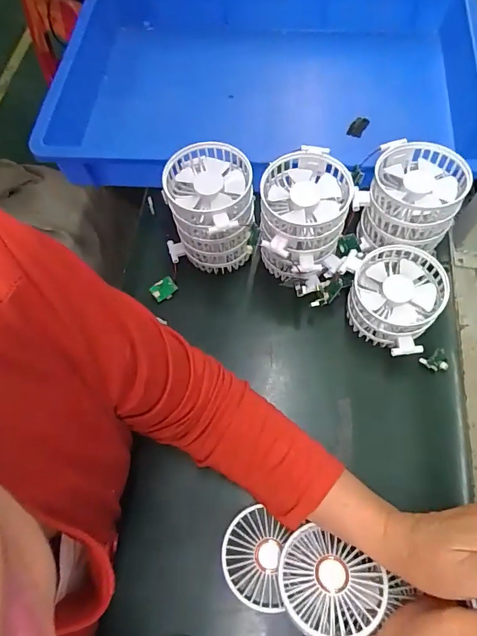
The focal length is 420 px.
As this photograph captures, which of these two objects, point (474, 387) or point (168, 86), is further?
point (168, 86)

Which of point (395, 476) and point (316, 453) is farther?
point (395, 476)

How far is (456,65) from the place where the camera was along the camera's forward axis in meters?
0.700

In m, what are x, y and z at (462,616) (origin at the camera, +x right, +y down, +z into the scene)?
(0.145, 0.194, 0.271)

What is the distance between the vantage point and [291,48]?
70.4cm

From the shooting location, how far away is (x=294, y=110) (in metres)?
0.780

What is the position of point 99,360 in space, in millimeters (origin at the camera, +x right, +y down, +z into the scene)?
(-83, 25, 249)

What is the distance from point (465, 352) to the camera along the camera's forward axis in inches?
18.42

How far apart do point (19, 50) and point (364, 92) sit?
1.485m

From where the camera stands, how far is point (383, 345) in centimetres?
46.1

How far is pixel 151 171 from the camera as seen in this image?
52.5cm

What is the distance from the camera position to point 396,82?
2.405 ft

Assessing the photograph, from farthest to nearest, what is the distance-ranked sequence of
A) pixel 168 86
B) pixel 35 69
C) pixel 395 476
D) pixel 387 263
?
pixel 35 69
pixel 168 86
pixel 387 263
pixel 395 476

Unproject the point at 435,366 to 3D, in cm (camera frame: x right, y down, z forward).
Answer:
(21.1, 5.2, 44.7)

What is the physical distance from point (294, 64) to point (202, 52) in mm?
159

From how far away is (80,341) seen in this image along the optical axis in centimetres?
23.1

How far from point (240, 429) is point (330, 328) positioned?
0.584ft

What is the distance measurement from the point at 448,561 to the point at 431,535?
19mm

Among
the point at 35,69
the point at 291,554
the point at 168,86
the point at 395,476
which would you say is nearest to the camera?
the point at 291,554

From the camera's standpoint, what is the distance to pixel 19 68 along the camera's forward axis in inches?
62.78

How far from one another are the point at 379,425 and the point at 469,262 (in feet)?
0.771

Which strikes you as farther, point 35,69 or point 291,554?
point 35,69

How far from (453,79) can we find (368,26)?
0.176 meters
